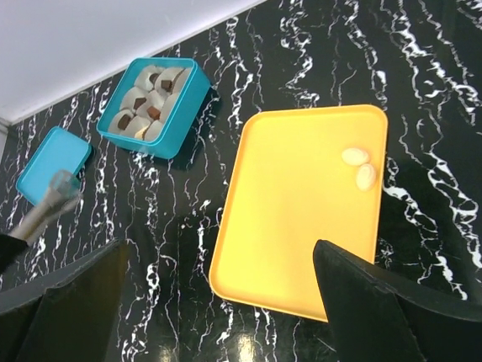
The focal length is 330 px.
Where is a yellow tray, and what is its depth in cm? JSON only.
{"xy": [295, 195], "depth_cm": 48.3}
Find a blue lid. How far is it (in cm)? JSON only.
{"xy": [61, 151], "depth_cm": 79.3}
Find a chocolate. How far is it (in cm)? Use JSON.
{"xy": [123, 122], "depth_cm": 69.6}
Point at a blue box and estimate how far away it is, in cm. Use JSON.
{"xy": [166, 145], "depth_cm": 59.4}
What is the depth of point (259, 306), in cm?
43.9
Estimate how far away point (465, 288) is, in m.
0.359
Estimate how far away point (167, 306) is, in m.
0.518
